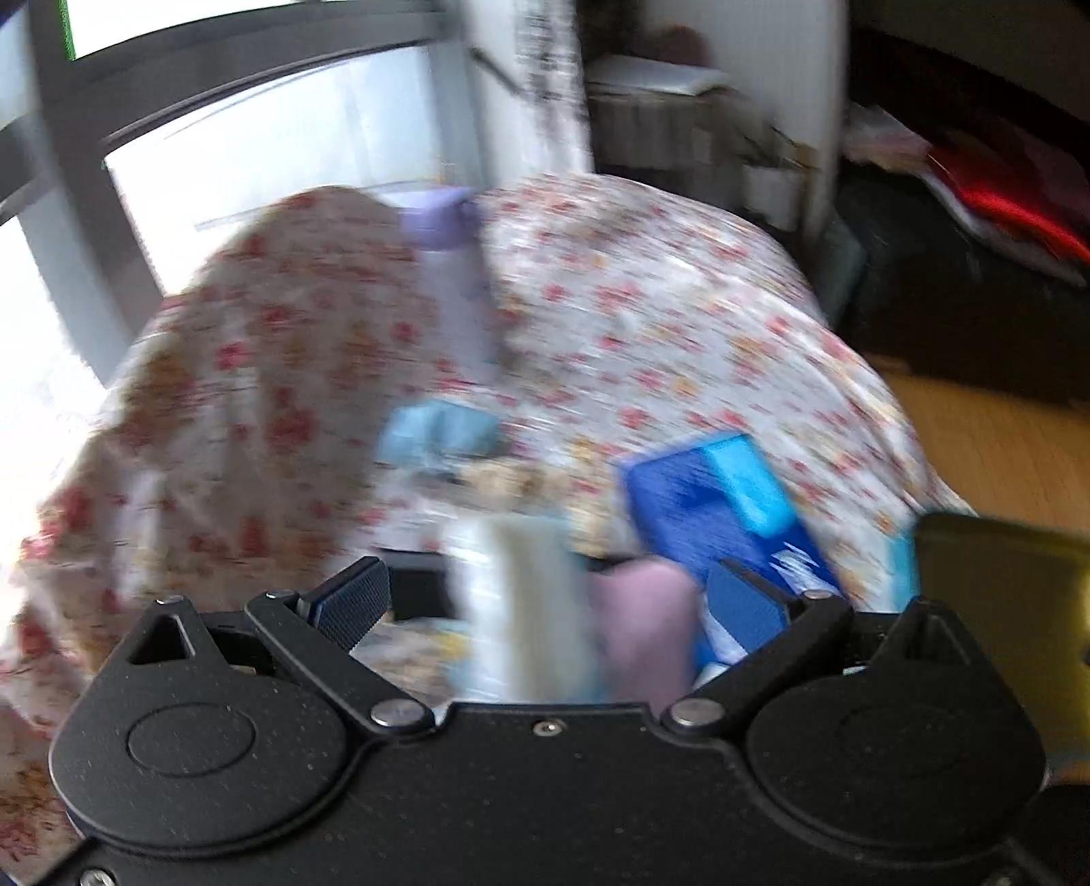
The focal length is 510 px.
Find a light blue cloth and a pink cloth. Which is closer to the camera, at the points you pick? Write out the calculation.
Light blue cloth: at (437, 433), depth ≈ 37.0 cm
Pink cloth: at (644, 614), depth ≈ 21.9 cm
Comparison: 21.9 < 37.0
Closer: pink cloth
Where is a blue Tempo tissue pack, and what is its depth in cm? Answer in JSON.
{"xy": [716, 498], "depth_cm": 28.3}
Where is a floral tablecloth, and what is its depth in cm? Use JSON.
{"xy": [614, 300], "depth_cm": 53.3}
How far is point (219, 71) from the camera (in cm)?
41.2
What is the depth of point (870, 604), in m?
0.277
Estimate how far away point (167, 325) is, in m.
0.267
